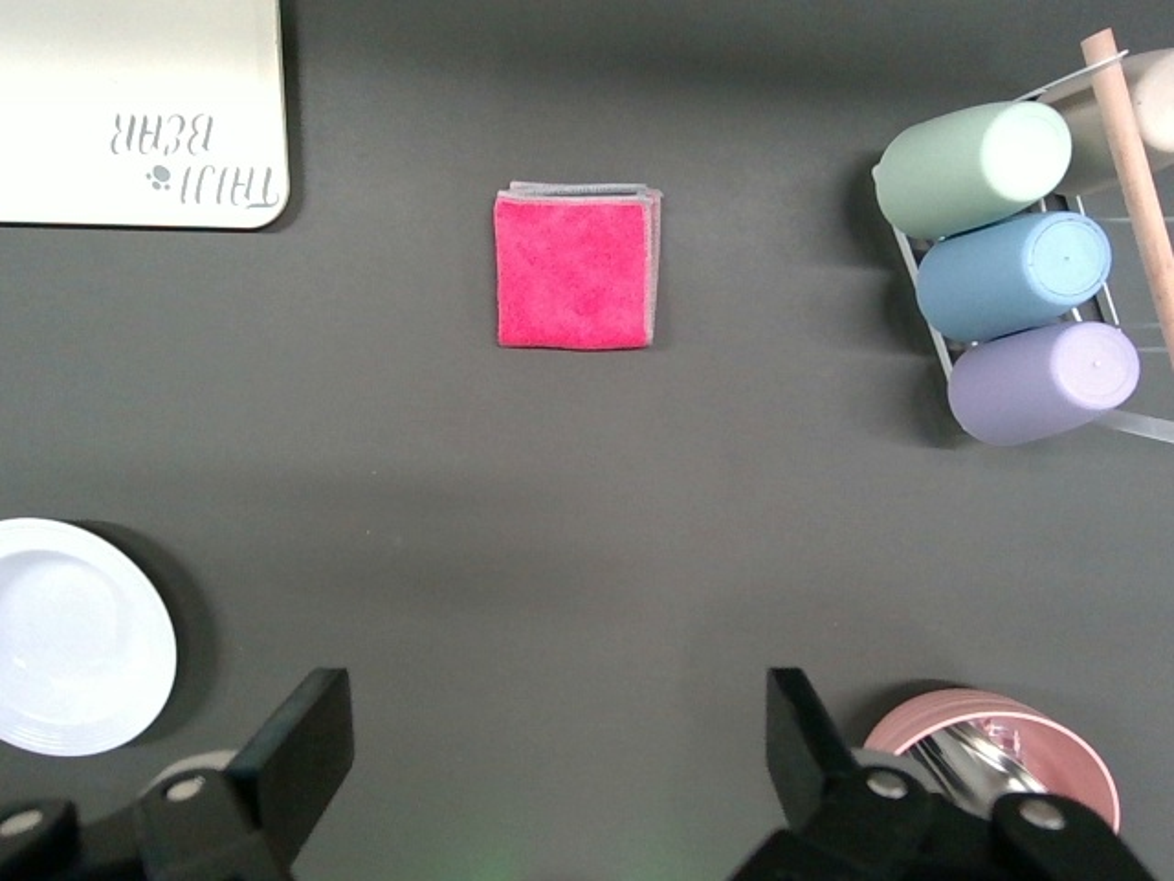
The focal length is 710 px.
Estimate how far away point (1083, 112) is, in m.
0.420
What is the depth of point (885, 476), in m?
0.581
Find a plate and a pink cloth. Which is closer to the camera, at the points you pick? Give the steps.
Plate: pixel (87, 634), depth ≈ 63.2 cm
Pink cloth: pixel (576, 246), depth ≈ 54.0 cm
Comparison: 54.0 < 63.2
Closer: pink cloth
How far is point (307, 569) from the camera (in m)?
0.621
